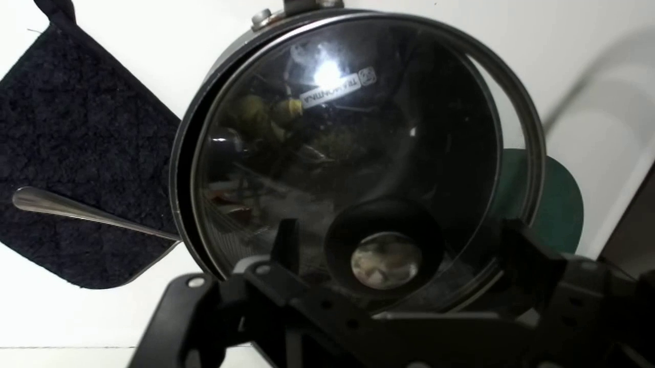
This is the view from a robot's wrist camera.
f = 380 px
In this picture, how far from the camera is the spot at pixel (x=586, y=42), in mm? 315 millimeters.
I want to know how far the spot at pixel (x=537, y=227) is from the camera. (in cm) Somewhere near 38.8 centimeters.
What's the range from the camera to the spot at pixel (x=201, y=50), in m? 0.265 meters, roughly.
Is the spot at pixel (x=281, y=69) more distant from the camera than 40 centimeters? no
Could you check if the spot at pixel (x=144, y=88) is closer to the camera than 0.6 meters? yes
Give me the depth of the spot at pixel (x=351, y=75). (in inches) Its depth is about 7.5 inches.
